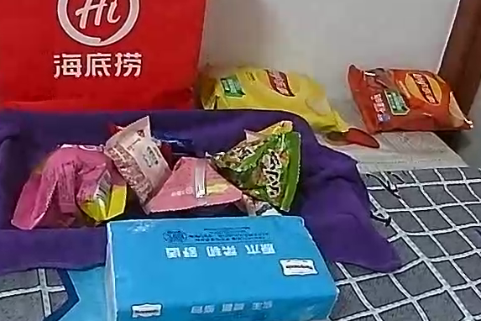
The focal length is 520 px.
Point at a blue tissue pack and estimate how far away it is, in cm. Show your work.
Position in the image: (217, 283)
Edge pixels: (106, 288), (329, 273)
Apparent size = sqrt((329 - 106)**2 + (288 - 273)**2) = 224 px
Actual size ~ 15.7 cm
Depth = focal length * actual size / apparent size = 520 * 15.7 / 224 = 36.4 cm
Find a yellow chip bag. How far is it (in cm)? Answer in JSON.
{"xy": [272, 94], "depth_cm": 63.8}
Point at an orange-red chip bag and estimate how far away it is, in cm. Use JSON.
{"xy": [406, 98], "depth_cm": 70.1}
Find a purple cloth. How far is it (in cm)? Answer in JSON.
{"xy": [37, 254], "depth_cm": 39.4}
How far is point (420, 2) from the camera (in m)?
0.702
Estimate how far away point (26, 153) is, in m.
0.524
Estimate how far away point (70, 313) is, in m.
0.377
